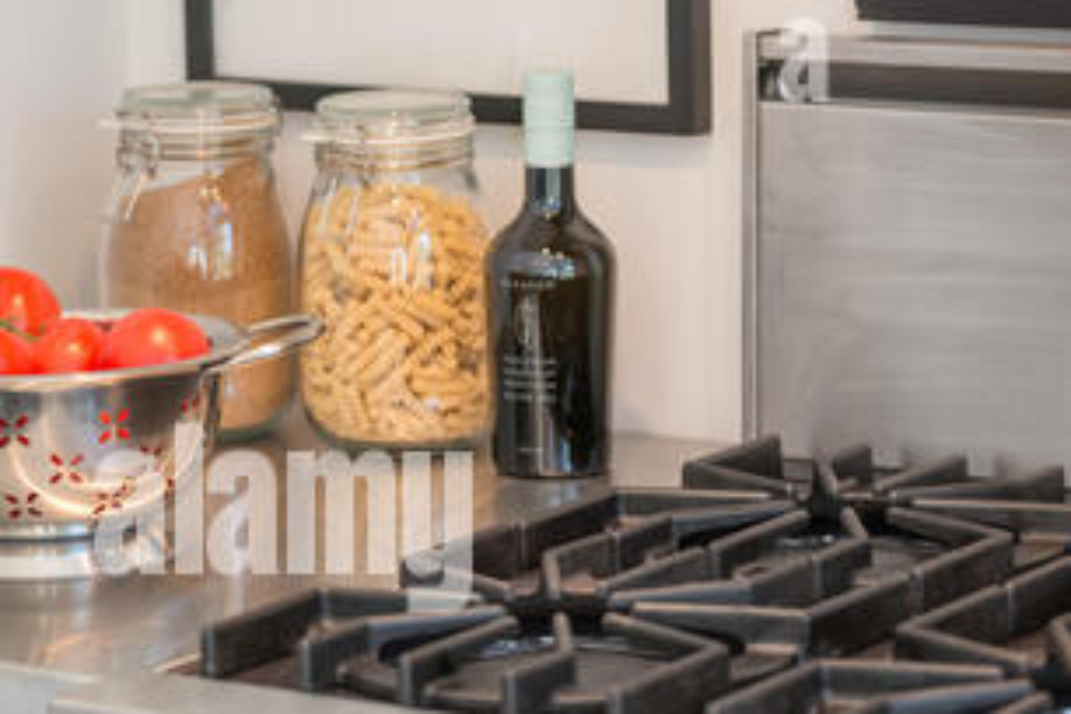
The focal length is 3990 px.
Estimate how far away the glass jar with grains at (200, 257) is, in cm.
269.6
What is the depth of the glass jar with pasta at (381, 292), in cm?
264.1
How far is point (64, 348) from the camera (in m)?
2.405
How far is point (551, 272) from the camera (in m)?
2.589
